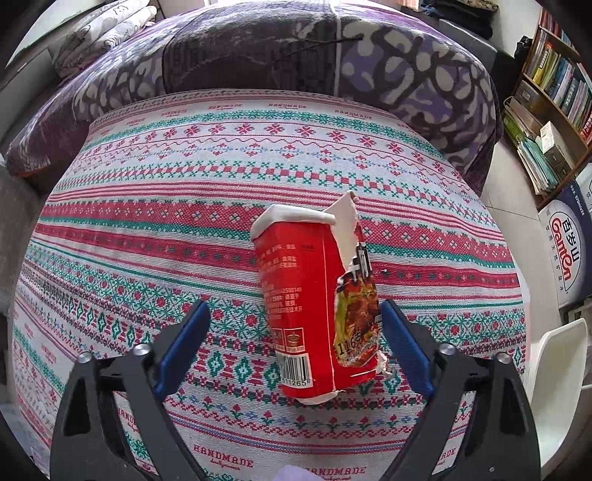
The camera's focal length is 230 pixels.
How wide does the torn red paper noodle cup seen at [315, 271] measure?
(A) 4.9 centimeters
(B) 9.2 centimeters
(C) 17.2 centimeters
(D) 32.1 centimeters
(A)
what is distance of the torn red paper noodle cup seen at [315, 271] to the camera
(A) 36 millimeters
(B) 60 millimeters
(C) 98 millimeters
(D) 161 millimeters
(C)
